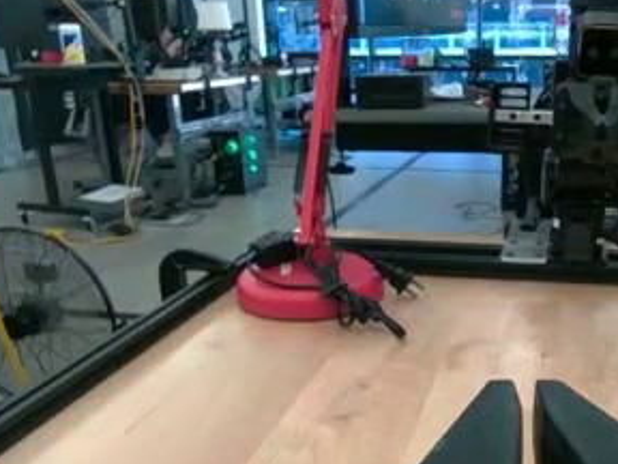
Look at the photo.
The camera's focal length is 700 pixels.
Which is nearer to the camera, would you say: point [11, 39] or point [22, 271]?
point [22, 271]
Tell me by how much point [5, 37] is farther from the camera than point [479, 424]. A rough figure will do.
15 feet
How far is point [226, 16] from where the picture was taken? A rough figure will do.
17 feet
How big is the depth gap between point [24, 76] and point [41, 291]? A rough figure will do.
8 feet
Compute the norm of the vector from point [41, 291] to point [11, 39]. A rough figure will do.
9 feet
